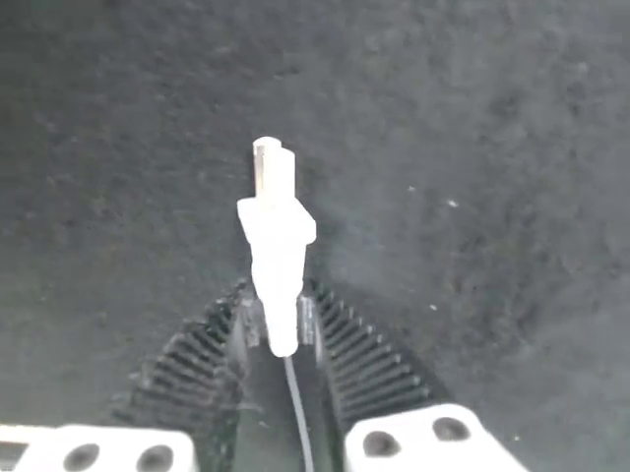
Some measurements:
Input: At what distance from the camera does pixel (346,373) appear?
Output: Estimated at 4 inches.
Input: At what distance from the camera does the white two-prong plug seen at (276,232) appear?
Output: Estimated at 4 inches.
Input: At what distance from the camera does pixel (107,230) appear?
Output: Estimated at 4 inches.
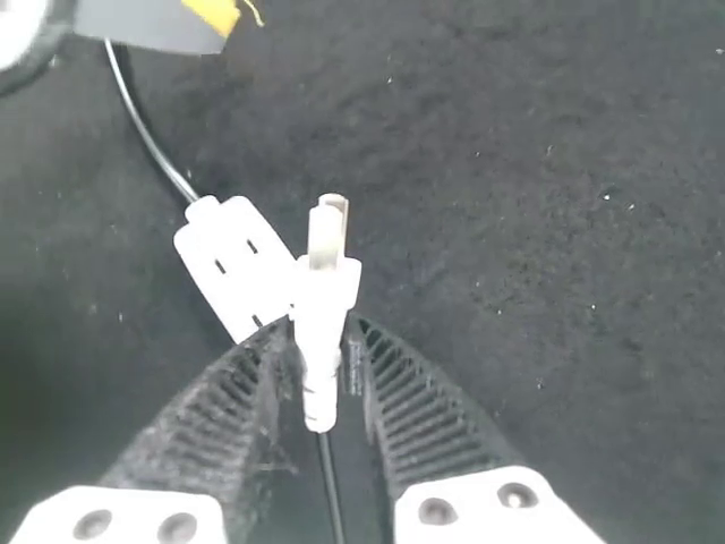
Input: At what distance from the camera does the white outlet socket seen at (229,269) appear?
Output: Estimated at 7 inches.
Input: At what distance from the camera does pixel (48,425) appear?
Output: Estimated at 7 inches.
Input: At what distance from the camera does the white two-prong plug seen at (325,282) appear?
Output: Estimated at 4 inches.
